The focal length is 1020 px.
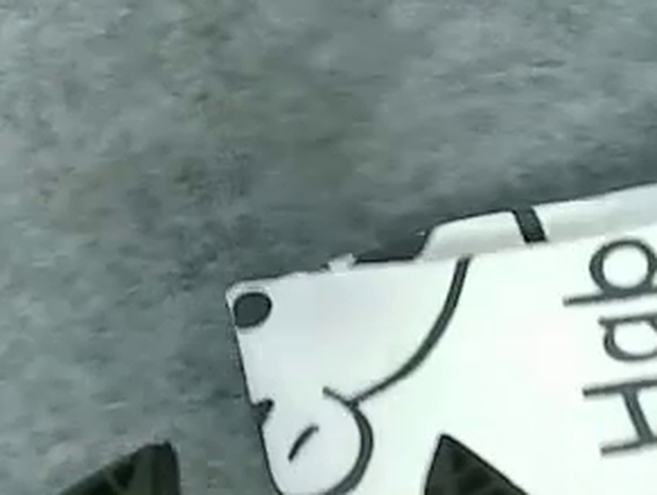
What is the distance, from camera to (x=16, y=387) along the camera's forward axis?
235 mm

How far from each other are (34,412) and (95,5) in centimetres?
10.4

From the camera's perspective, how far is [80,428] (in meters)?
0.233

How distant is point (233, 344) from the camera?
0.789 feet

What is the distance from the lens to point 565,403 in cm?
20.9

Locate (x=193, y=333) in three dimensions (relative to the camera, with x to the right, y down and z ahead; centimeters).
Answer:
(-3.2, 2.0, 24.1)

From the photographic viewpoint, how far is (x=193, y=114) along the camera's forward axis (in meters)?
0.255

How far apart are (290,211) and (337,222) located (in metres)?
0.012

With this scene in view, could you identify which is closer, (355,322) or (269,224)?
(355,322)

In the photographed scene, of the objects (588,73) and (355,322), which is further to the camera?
(588,73)

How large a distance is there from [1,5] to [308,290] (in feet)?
0.369

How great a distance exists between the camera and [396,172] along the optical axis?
0.832 ft

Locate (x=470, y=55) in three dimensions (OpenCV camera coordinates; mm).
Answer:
(35, -48, 262)

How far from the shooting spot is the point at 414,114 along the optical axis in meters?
0.258

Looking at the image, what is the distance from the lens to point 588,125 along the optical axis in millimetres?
259

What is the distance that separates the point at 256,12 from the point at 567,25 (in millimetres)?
78

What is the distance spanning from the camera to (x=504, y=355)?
0.691 ft

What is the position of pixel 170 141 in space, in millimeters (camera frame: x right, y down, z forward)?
(-39, -26, 253)

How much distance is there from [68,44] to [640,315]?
0.496 feet

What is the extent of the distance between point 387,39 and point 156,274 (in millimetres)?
83

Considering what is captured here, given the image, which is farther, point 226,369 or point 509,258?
point 226,369
